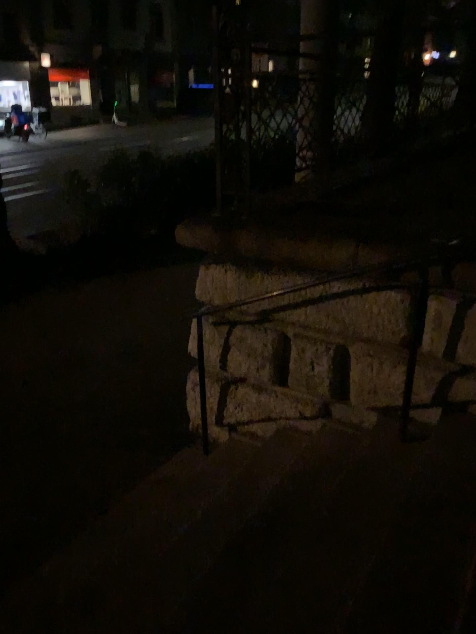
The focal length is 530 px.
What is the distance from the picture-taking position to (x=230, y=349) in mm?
3492

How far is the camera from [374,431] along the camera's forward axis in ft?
9.91

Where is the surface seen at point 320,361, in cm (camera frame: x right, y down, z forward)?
(50, 31, 318)

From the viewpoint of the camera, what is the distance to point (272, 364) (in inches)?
133

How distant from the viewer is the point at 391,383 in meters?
2.99

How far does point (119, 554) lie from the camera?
2684 mm

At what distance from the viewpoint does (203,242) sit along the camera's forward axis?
3.28m

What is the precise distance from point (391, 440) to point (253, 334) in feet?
3.46

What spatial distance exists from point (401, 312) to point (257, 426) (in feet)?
4.28

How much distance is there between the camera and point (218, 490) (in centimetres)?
298

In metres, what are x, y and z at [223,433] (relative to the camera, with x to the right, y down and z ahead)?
(-0.10, 0.88, 3.76)

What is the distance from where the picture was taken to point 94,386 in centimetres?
446

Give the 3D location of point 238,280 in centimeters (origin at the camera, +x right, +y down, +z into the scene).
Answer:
(1, -19, 332)

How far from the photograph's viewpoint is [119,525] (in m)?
2.98
